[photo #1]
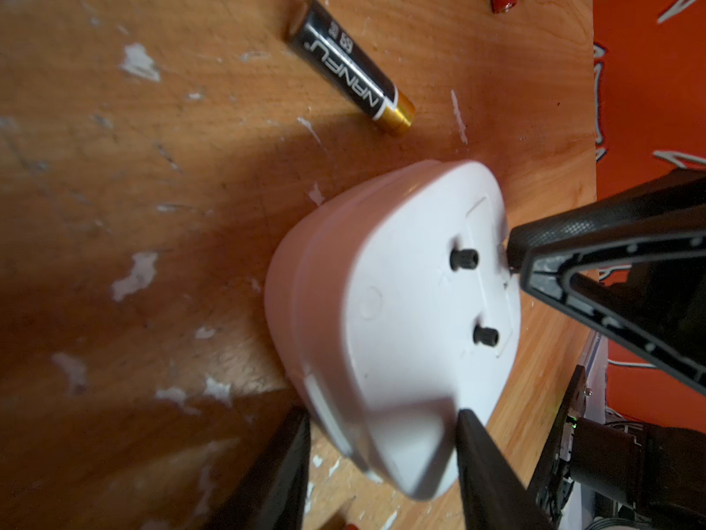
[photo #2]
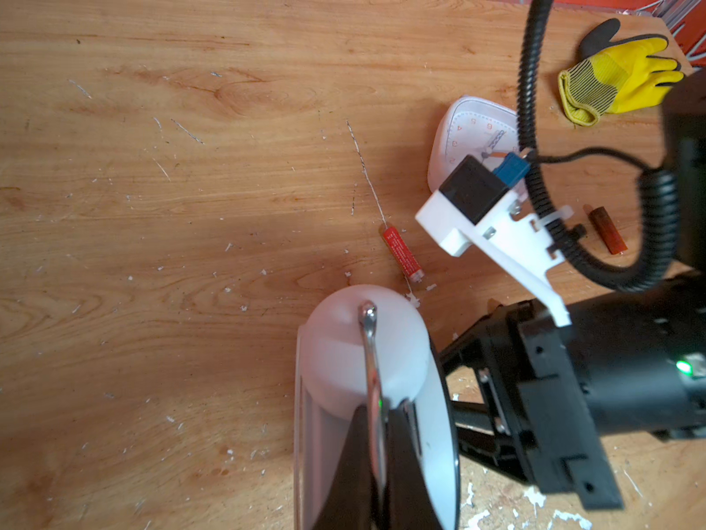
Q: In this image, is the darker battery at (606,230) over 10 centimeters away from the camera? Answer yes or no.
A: Yes.
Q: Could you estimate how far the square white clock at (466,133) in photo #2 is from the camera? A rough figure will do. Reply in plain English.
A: As far as I can tell, the square white clock at (466,133) in photo #2 is 26 centimeters from the camera.
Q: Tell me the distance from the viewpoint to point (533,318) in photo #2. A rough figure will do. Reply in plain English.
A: The distance from the camera to point (533,318) in photo #2 is 13 centimeters.
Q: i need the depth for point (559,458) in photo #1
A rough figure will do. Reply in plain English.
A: The estimated depth of point (559,458) in photo #1 from the camera is 29 centimeters.
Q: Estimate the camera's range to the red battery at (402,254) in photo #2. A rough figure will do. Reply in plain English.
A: The distance from the camera to the red battery at (402,254) in photo #2 is 24 centimeters.
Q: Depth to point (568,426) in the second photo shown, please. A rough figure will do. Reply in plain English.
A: As far as I can tell, point (568,426) in the second photo shown is 11 centimeters from the camera.
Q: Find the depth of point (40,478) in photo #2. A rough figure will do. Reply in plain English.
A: Point (40,478) in photo #2 has a depth from the camera of 19 centimeters.
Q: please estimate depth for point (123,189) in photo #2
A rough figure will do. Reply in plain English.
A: In camera coordinates, point (123,189) in photo #2 has a depth of 25 centimeters.
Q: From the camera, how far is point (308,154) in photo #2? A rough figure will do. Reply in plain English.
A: The camera's distance to point (308,154) in photo #2 comes out to 27 centimeters.
